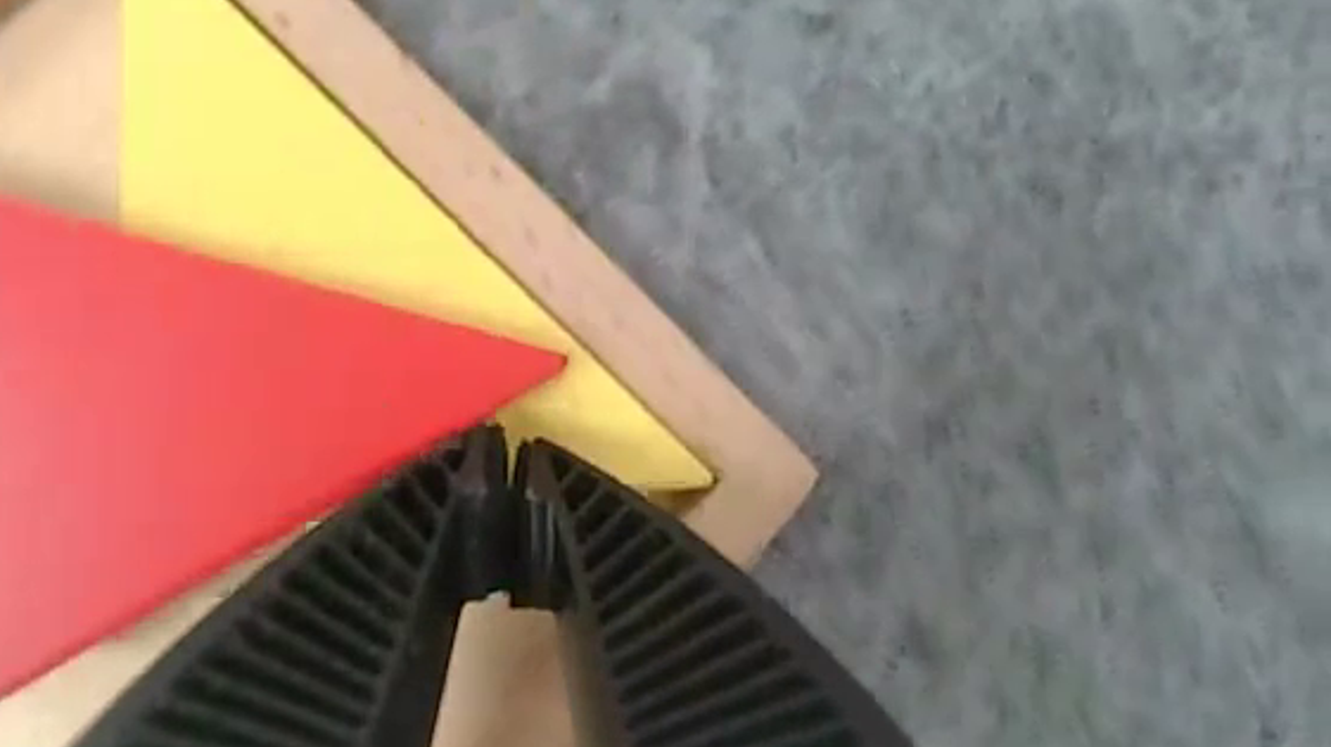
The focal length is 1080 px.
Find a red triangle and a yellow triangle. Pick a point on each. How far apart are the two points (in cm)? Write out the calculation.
Red triangle: at (84, 413), depth ≈ 12.6 cm
Yellow triangle: at (247, 164), depth ≈ 14.1 cm
Offset across the image ≈ 3.4 cm
Depth offset = 14.1 - 12.6 = 1.5 cm
Distance = √(offset across the image² + depth offset²) = √(3.4² + 1.5²) = 3.7 cm
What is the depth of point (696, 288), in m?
0.158
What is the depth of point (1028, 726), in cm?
15.9
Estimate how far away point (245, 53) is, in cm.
14.1
